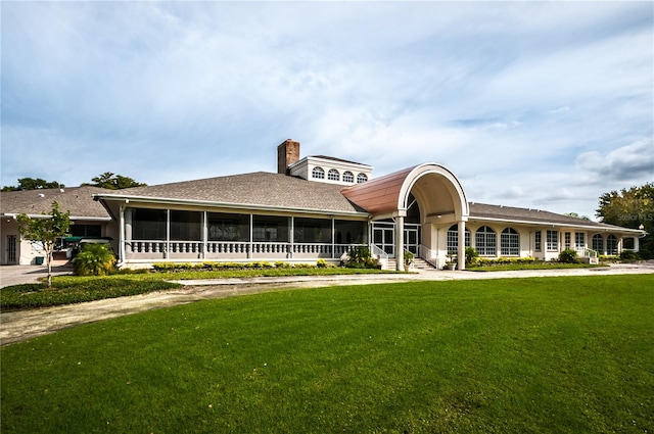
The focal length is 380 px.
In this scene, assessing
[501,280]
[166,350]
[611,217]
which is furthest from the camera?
[611,217]

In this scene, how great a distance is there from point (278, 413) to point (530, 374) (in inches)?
137

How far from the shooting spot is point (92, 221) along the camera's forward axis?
25.3 meters

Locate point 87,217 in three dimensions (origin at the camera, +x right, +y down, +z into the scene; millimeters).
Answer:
(-15529, 0, 24703)

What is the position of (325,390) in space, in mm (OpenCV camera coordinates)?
(-19, 2127, 4668)

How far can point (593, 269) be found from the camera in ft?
83.6

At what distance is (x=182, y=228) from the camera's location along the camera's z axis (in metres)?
19.9

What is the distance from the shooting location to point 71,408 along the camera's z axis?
13.4 ft

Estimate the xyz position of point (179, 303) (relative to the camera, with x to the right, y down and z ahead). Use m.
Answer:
(-3.63, 2.13, 9.36)

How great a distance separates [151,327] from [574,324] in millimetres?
8020

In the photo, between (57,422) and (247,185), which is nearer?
(57,422)

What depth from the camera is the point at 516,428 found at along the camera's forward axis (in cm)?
403

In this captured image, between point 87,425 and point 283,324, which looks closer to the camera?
point 87,425

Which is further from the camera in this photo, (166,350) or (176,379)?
(166,350)

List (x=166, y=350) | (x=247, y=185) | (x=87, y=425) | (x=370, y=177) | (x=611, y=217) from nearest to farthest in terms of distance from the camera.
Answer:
1. (x=87, y=425)
2. (x=166, y=350)
3. (x=247, y=185)
4. (x=370, y=177)
5. (x=611, y=217)

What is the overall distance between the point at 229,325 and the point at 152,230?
14.1 meters

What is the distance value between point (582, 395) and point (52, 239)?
1451cm

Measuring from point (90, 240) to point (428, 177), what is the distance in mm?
21100

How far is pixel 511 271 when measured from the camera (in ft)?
73.1

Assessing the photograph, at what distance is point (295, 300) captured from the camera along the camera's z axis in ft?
30.8

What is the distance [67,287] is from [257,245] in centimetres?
1060

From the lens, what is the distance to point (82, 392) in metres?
4.43

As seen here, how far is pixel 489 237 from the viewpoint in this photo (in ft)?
97.7
